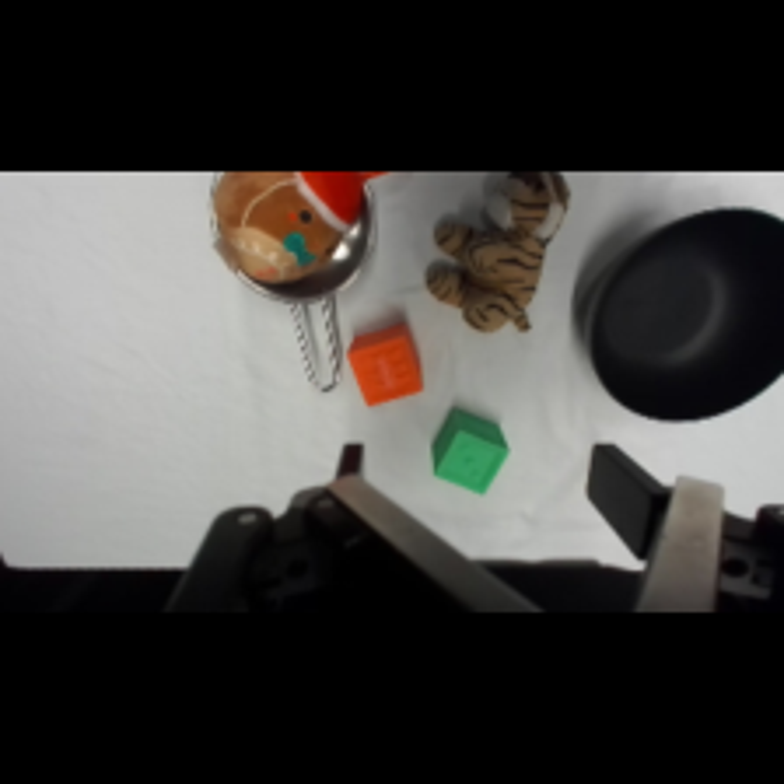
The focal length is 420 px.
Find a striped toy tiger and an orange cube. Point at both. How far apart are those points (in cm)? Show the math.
Striped toy tiger: at (495, 264), depth: about 32.7 cm
Orange cube: at (386, 369), depth: about 38.1 cm
Gap in the image plane: about 11.5 cm
Depth gap = 38.1 - 32.7 = 5.4 cm
Distance = sqrt(gap in the image plane^2 + depth gap^2) = sqrt(11.5^2 + 5.4^2) = 12.7 cm
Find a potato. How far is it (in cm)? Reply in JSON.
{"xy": [267, 246], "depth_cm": 31.7}
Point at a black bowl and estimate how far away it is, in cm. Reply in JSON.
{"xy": [687, 316], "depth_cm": 39.7}
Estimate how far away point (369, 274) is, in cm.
40.0
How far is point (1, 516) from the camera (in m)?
0.52
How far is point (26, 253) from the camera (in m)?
0.41
